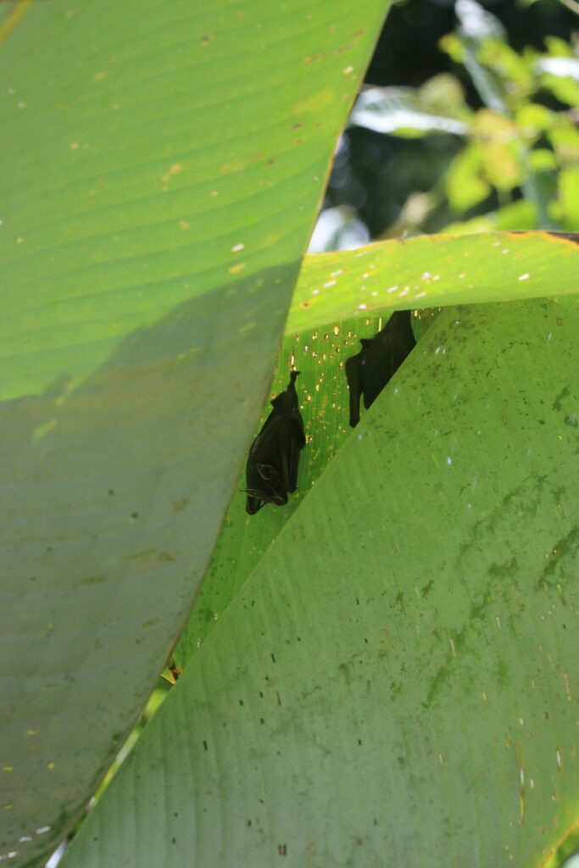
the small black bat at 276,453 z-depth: 75.2 cm
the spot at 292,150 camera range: 57.0 cm
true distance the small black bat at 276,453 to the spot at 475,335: 14.0 cm
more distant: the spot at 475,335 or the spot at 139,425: the spot at 475,335
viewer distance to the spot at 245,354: 58.1 cm
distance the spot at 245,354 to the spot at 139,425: 5.8 cm
